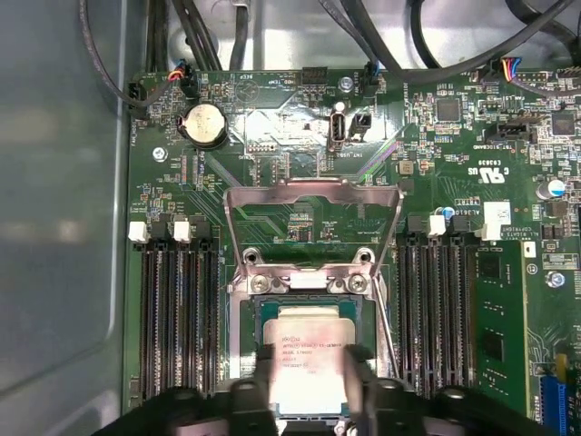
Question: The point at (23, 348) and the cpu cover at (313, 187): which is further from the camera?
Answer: cpu cover at (313, 187)

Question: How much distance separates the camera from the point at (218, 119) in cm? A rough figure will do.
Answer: 18

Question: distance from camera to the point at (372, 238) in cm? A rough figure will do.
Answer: 18

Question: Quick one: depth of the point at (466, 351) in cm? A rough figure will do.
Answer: 17

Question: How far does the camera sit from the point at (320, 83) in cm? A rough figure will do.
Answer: 18

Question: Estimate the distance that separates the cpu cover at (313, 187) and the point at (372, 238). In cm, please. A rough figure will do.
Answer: 4

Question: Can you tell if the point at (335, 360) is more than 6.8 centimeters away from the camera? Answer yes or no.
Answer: Yes

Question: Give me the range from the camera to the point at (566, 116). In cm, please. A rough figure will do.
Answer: 18

